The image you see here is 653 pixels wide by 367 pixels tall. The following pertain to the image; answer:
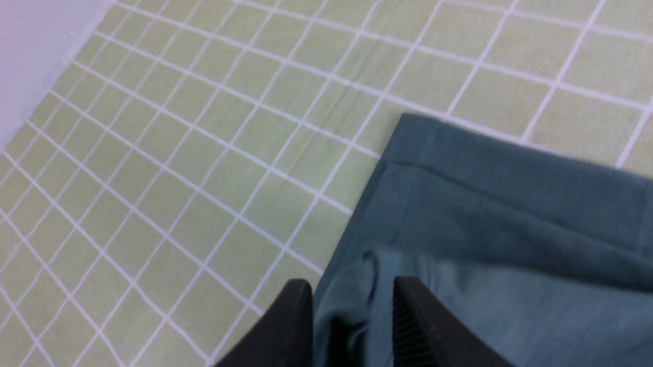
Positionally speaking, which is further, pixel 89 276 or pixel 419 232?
pixel 89 276

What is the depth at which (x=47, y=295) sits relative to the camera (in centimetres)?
40.1

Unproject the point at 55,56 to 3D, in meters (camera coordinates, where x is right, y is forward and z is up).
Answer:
(-0.328, 0.542, 0.158)

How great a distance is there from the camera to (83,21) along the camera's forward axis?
55.6 centimetres

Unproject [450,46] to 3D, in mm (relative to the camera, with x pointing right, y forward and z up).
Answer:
(80, 326, 102)

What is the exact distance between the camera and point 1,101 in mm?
512

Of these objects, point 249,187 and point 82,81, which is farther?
point 82,81

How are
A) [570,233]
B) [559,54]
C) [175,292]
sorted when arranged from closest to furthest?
[570,233]
[559,54]
[175,292]

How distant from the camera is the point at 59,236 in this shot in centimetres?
43.2

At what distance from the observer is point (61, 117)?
1.709 ft

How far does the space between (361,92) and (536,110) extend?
4.93 inches

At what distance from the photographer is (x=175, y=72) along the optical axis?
47.1 cm

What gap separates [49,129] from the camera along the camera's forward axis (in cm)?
52.0

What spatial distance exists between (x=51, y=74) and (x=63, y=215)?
202mm

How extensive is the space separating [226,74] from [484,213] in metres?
0.284

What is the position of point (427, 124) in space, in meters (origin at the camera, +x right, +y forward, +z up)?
(0.059, 0.299, 0.044)

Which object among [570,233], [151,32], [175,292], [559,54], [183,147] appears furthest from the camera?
[151,32]

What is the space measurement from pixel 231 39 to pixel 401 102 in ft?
0.703

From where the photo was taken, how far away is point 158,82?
1.563 feet

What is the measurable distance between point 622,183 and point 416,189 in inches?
4.19

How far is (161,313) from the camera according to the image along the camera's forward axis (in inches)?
13.23

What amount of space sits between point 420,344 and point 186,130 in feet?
1.231

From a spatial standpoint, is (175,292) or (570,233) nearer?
(570,233)
